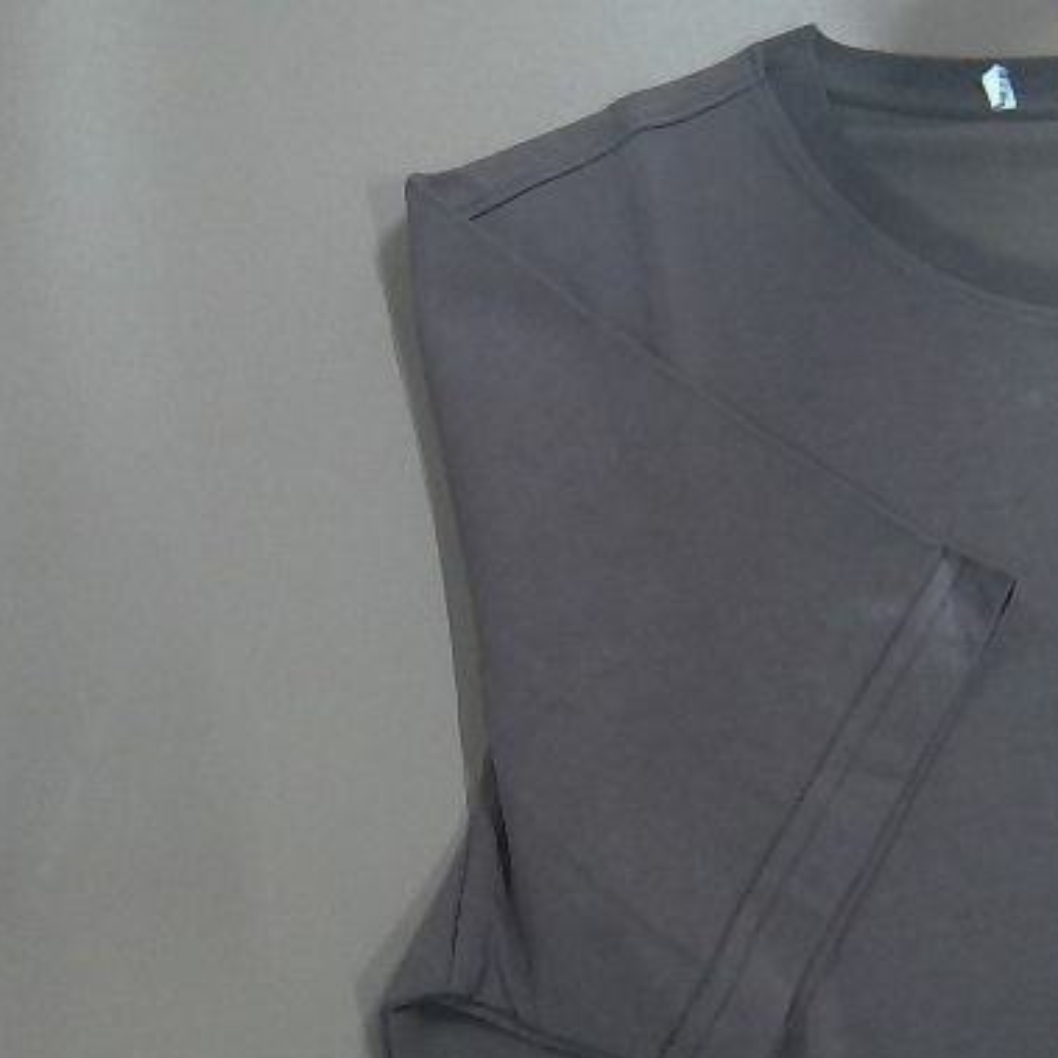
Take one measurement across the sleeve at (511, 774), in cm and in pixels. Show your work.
Real size ≈ 19.4 cm
Opposite edges: (391, 1008), (707, 395)
Size in the image = sqrt((707 - 391)^2 + (1008 - 395)^2) = 690 px
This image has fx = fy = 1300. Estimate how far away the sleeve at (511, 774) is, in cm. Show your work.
Depth = focal length * real size / size in the image = 1300 * 19.4 / 690 = 36.6 cm
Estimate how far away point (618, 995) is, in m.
0.32
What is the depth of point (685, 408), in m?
0.38
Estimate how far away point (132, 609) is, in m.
0.34
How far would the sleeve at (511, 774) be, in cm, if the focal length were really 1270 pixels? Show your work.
Depth = focal length * real size / size in the image = 1270 * 19.4 / 690 = 35.7 cm
